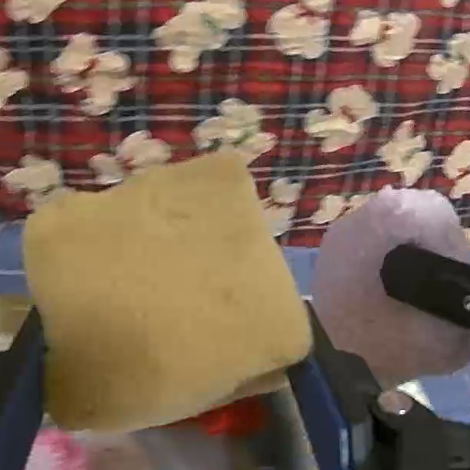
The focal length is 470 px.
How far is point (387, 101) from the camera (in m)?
0.43
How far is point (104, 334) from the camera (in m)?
0.10
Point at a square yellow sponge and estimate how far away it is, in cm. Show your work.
Pixel: (165, 296)
Endpoints: (44, 329), (284, 259)
Apparent size = √((284 - 44)² + (329 - 259)²) = 250 px
Actual size ≈ 5.6 cm
Distance from the camera = focal length · actual size / apparent size = 470 · 5.6 / 250 = 10.5 cm
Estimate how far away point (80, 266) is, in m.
0.10
